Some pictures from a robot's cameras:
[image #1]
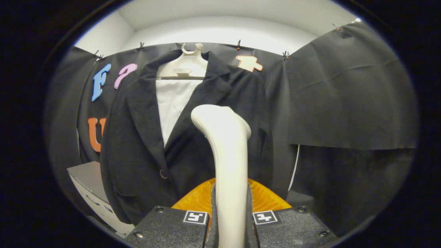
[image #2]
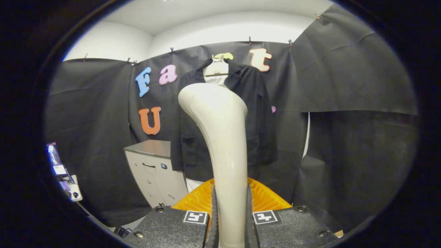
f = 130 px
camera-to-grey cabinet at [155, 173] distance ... 65.5 cm.
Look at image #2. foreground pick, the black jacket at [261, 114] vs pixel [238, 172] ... Pixel [238, 172].
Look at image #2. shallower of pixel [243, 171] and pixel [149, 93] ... Pixel [243, 171].
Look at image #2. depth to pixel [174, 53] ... 105.1 cm.
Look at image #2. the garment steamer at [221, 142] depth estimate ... 11.8 cm.
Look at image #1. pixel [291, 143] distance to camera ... 66.4 cm.
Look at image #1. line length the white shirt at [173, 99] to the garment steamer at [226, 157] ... 19.7 cm.
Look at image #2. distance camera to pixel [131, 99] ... 114.7 cm.
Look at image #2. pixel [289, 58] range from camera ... 85.5 cm.
